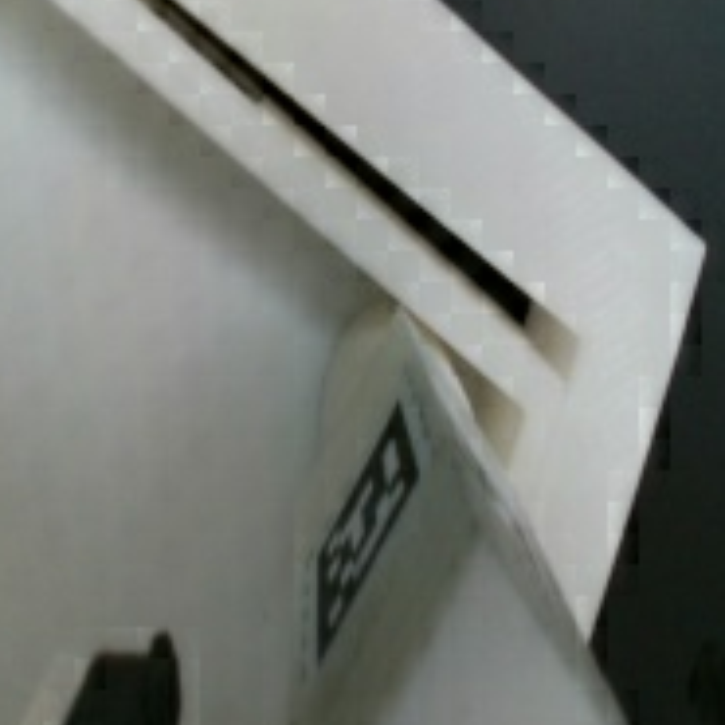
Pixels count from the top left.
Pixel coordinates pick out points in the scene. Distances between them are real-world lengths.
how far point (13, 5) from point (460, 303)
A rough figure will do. 99 mm.
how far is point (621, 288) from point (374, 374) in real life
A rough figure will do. 52 mm.
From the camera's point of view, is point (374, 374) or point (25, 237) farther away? Point (25, 237).
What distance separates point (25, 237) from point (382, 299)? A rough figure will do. 78 mm.
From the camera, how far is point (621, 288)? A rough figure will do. 120 mm.
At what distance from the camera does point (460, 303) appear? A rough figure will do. 120 mm.
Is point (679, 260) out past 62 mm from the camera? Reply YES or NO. YES.
